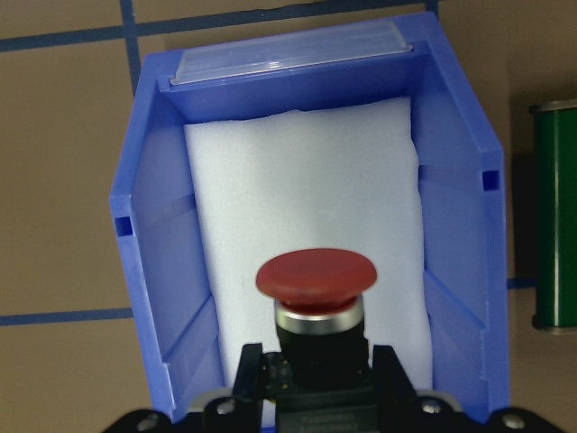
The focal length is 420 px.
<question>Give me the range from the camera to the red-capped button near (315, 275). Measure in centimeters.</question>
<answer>approx. 14.1 centimeters</answer>
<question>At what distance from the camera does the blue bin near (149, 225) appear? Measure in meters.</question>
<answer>approx. 0.240 meters</answer>
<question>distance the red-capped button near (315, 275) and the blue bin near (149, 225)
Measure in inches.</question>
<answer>approx. 5.3 inches</answer>
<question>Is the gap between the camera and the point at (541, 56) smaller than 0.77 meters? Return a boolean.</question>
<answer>true</answer>
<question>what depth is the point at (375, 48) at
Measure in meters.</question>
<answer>approx. 0.269 meters</answer>
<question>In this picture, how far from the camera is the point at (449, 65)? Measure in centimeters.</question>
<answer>approx. 24.6 centimeters</answer>
